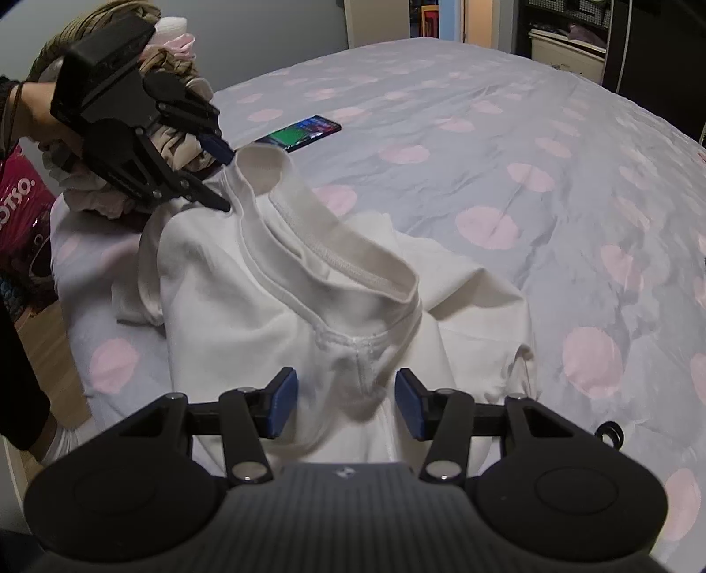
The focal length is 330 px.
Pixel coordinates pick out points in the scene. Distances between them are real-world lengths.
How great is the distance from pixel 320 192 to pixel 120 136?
242 millimetres

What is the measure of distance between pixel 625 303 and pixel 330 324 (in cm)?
32.0

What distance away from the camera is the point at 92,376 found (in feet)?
0.84

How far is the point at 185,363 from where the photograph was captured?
0.16m

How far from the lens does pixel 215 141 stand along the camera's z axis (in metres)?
0.26

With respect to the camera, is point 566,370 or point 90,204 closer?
point 566,370

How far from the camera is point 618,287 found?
27.0cm

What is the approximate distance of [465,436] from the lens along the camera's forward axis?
6.9 centimetres

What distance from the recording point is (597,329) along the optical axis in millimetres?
243

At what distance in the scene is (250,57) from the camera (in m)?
1.44

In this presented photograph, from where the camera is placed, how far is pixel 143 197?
21.4cm

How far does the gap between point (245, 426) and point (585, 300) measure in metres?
0.32

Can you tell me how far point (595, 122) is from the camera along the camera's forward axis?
0.56 meters

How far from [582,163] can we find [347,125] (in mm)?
414

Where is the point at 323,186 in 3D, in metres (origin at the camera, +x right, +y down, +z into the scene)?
(-0.033, -0.138, 0.394)

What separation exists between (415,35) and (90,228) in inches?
168.31

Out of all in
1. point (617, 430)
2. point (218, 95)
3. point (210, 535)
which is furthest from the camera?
point (218, 95)

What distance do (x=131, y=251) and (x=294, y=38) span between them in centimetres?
191.8

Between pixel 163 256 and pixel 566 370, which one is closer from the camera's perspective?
pixel 163 256

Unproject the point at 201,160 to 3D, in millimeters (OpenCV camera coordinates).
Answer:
(-214, -198, 414)

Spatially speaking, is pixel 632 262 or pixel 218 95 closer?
pixel 632 262

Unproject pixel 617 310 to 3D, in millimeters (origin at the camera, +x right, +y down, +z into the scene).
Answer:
(271, 14, 253)

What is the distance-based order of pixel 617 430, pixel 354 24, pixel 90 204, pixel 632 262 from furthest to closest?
pixel 354 24 → pixel 90 204 → pixel 632 262 → pixel 617 430
